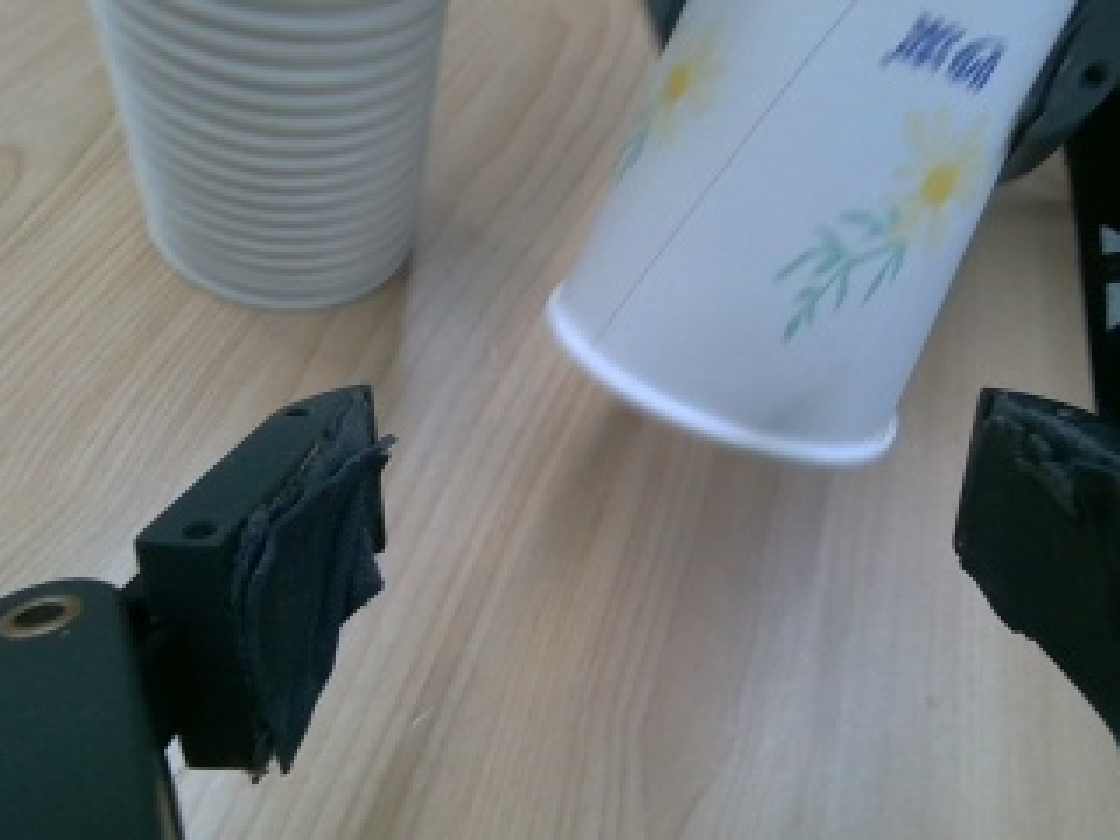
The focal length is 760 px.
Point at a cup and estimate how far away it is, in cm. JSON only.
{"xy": [271, 92], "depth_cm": 14.9}
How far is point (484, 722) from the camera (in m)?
0.164
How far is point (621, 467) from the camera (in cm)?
20.8
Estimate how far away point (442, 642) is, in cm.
17.0
